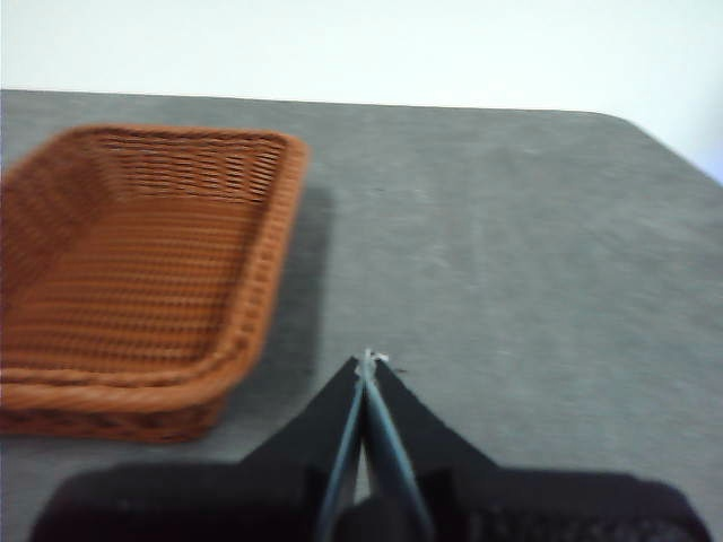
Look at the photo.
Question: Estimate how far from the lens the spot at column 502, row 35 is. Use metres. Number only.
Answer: 0.674

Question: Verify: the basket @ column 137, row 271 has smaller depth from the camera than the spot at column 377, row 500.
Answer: no

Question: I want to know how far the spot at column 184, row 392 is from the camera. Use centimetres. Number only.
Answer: 19.1

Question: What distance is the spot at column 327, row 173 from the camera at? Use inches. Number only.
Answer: 20.2

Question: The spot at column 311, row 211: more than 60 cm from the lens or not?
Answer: no

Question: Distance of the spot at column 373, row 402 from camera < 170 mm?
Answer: yes

